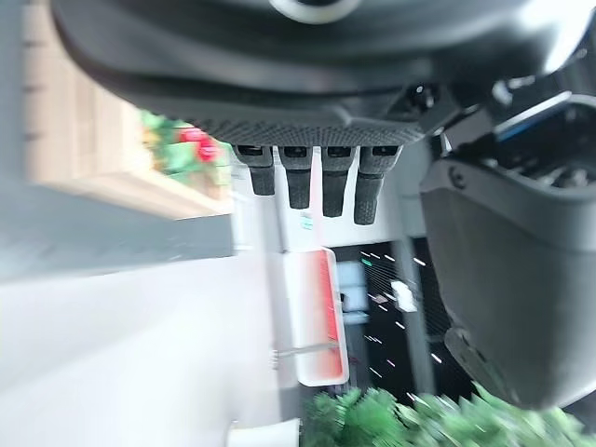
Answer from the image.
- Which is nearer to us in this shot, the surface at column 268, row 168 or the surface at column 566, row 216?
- The surface at column 566, row 216
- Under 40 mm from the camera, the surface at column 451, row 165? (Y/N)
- N
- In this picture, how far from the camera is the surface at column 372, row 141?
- 78 mm
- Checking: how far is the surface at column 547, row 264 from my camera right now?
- 67 mm
